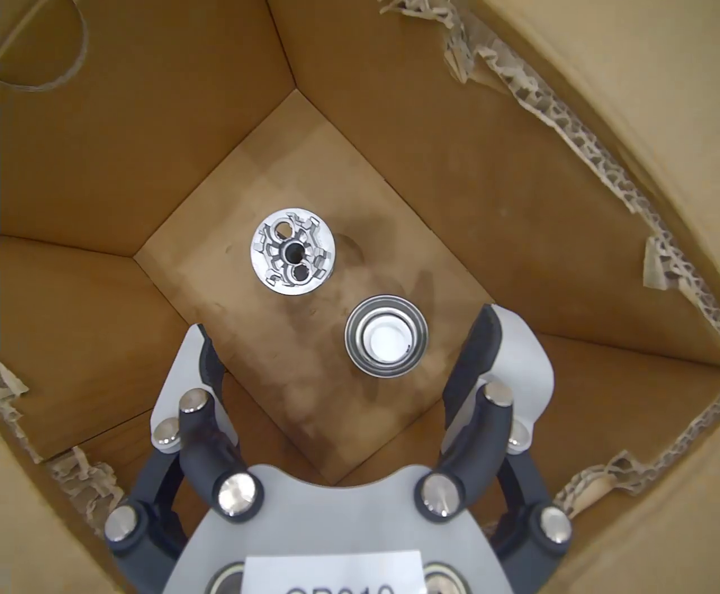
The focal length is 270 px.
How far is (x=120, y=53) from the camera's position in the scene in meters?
0.127

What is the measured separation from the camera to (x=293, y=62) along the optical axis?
20.0 cm

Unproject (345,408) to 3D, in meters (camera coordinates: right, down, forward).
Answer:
(-0.004, 0.096, 0.248)

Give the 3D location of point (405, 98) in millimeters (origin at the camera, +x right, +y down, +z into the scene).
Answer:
(29, -104, 132)

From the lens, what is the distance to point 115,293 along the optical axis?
0.211 metres

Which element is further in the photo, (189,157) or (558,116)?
(189,157)

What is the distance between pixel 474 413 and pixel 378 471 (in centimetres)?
18.2

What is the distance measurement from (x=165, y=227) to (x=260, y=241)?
0.136m

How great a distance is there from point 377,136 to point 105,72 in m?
0.161

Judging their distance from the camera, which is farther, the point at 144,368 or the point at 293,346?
the point at 293,346

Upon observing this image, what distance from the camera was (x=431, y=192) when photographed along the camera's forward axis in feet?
0.610

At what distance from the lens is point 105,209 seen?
7.79 inches

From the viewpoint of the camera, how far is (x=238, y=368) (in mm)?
255

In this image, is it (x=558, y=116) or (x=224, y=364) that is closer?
(x=558, y=116)

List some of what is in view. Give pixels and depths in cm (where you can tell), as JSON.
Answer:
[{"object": "box walls", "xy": [477, 167], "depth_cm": 12.9}, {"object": "round cup-shaped ring", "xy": [385, 337]}]

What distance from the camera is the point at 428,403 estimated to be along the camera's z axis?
0.241 m

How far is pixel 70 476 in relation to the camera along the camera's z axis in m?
0.112

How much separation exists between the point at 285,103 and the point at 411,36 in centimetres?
18.1
